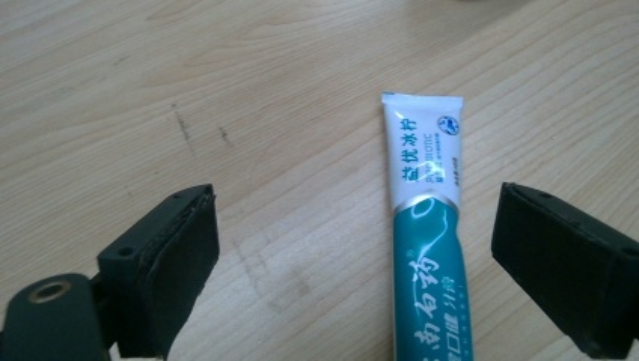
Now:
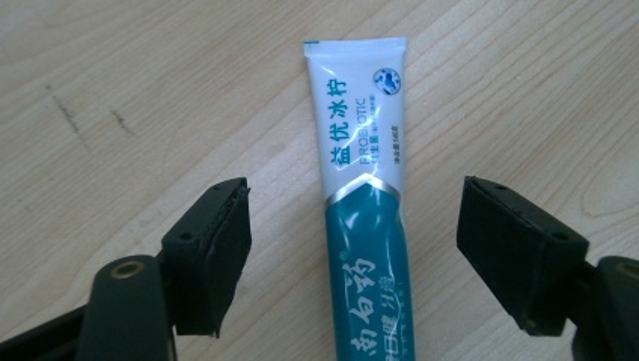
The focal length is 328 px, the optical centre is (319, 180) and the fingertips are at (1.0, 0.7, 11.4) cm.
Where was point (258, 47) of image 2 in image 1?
[343, 95]
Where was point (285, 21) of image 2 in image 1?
[367, 80]
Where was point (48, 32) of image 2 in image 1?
[185, 69]
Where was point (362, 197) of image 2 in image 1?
[427, 208]
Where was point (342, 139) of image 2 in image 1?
[412, 161]
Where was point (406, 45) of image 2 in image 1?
[463, 103]
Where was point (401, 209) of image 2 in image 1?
[459, 225]
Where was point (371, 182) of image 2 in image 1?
[435, 196]
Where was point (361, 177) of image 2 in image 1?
[427, 192]
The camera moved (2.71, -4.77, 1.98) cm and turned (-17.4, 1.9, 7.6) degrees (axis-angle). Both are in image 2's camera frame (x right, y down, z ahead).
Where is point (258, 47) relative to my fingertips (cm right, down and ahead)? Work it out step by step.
Same point in image 1: (343, 95)
Lens distortion: small
Corrected for the turn = (343, 95) rotated by (17.4, -1.9, -7.6) degrees = (314, -26)
Disparity in y = -26 - 47 = -73 px
Pixels from centre = -26 - 180 = -206 px
Depth = (focal length * move down - pixels from centre * move ahead) / disparity = (328 * (-4.77) - (-206) * 1.98) / (-73) = (-1564.56 - (-407.88)) / (-73) = -1156.68 / (-73) = 15.8 cm
Right of the camera = (x - centre x) * depth / focal length = (258 - 319) * 15.8 / 328 = -2.9 cm
Down from the camera = (y - centre y) * depth / focal length = (47 - 180) * 15.8 / 328 = -6.4 cm
Offset = (right, down, depth) - fingertips = (-2.9, -6.4, 15.8) - (1.0, 0.7, 11.4) = (-3.9, -7.1, 4.4) cm
Would closing now pinch that exact spot? no
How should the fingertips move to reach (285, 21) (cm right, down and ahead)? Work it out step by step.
Same point in image 1: (367, 80)
Lens distortion: small
Corrected for the turn = (367, 80) rotated by (17.4, -1.9, -7.6) degrees = (340, -49)
Disparity in y = -49 - 21 = -70 px
Pixels from centre = -49 - 180 = -229 px
Depth = (focal length * move down - pixels from centre * move ahead) / disparity = (328 * (-4.77) - (-229) * 1.98) / (-70) = (-1564.56 - (-453.42)) / (-70) = -1111.14 / (-70) = 15.9 cm
Right of the camera = (x - centre x) * depth / focal length = (285 - 319) * 15.9 / 328 = -1.6 cm
Down from the camera = (y - centre y) * depth / focal length = (21 - 180) * 15.9 / 328 = -7.7 cm
Offset = (right, down, depth) - fingertips = (-1.6, -7.7, 15.9) - (1.0, 0.7, 11.4) = (-2.6, -8.4, 4.5) cm
Would closing now pinch that exact spot? no
